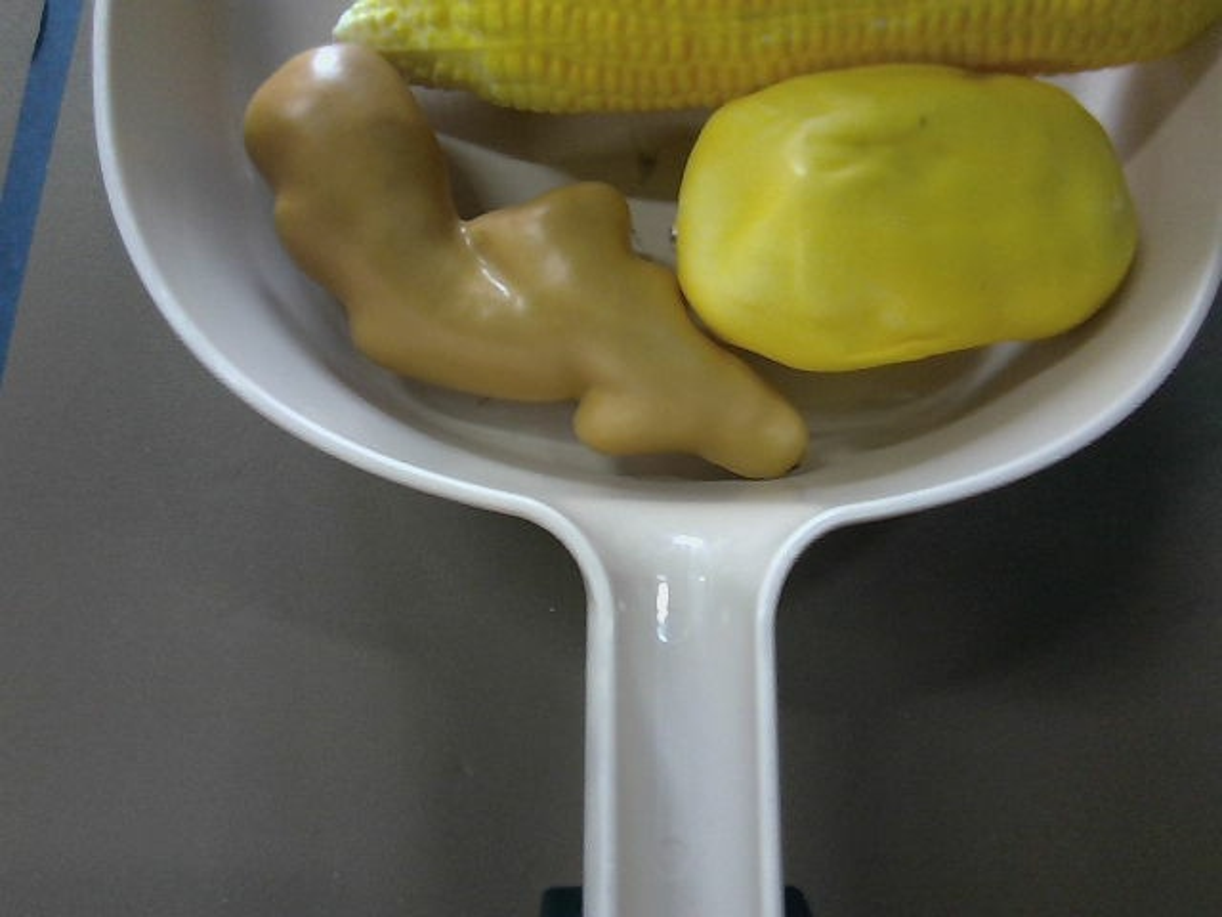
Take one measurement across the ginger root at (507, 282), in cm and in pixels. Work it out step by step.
Real size ≈ 12.8 cm
Edges: (244, 132), (803, 451)
Apparent size = sqrt((803 - 244)^2 + (451 - 132)^2) = 644 px
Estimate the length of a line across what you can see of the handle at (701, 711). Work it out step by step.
Real size ≈ 2.8 cm
Edges: (587, 711), (774, 711)
Apparent size = 774 - 587 = 187 px
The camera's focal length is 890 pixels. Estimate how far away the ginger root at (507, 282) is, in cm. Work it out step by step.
Distance from the camera = focal length * real size / apparent size = 890 * 12.8 / 644 = 17.7 cm
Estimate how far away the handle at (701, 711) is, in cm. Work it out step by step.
Distance from the camera = focal length * real size / apparent size = 890 * 2.8 / 187 = 13.3 cm
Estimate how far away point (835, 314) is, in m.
0.165
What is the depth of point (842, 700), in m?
0.215
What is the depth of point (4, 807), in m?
0.215
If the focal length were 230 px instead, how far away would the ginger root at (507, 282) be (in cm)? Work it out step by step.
Distance from the camera = focal length * real size / apparent size = 230 * 12.8 / 644 = 4.6 cm
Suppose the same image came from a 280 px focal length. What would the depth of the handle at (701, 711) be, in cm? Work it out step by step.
Distance from the camera = focal length * real size / apparent size = 280 * 2.8 / 187 = 4.2 cm
